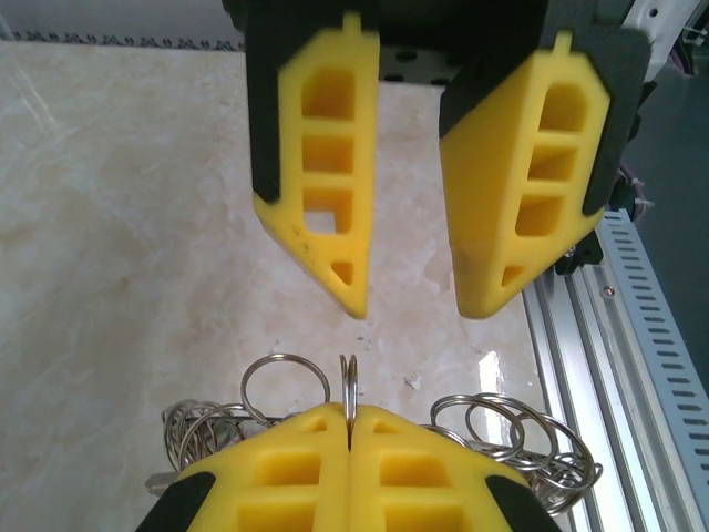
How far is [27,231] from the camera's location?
41.8cm

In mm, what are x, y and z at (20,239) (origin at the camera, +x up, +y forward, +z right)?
(28, 412, -313)

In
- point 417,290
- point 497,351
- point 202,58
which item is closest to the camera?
point 497,351

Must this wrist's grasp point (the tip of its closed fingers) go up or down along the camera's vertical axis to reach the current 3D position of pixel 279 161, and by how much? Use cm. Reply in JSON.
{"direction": "up", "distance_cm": 5.7}

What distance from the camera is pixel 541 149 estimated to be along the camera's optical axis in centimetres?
9.8

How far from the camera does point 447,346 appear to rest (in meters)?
0.36

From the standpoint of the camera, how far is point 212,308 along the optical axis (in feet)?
1.24

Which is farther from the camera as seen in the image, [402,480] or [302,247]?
[302,247]

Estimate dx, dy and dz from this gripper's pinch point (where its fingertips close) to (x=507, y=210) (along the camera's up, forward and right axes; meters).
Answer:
(0.048, 0.006, 0.036)

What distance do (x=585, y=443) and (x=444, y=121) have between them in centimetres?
29.3

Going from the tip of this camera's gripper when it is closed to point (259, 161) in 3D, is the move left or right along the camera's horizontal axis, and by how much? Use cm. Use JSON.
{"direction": "left", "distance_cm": 1.9}

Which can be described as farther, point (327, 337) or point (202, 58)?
point (202, 58)

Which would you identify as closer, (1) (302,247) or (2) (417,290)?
(1) (302,247)

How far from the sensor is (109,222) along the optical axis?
16.82 inches

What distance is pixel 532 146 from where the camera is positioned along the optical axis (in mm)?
96

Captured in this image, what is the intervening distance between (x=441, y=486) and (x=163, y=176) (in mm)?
468

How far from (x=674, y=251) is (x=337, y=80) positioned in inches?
18.45

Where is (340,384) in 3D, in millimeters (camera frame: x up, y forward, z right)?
(-90, 342, -5)

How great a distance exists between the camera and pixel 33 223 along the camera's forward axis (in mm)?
423

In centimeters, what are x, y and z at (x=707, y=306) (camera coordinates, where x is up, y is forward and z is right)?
(-3.3, 39.2, 32.8)

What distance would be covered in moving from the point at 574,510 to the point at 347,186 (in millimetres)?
315

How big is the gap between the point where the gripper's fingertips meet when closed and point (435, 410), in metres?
0.24

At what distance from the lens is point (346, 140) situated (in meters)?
0.09

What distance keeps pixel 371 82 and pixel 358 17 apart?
12 mm

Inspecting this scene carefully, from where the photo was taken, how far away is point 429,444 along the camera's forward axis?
73mm

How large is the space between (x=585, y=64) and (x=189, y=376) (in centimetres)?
33.1

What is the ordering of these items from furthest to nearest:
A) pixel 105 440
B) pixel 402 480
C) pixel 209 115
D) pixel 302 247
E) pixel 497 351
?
pixel 209 115 → pixel 497 351 → pixel 105 440 → pixel 302 247 → pixel 402 480
